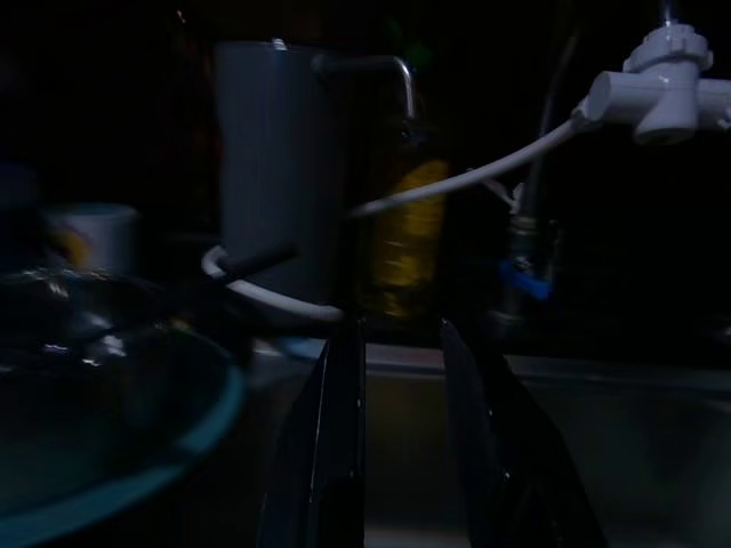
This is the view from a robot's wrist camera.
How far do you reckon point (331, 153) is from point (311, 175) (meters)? 0.027 m
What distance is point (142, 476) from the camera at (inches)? 8.4 in
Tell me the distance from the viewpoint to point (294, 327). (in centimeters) 42.7 cm
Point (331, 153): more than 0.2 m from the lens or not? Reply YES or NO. YES
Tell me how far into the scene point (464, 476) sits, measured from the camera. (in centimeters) 8.1 cm
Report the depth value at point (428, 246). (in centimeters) 47.8 cm
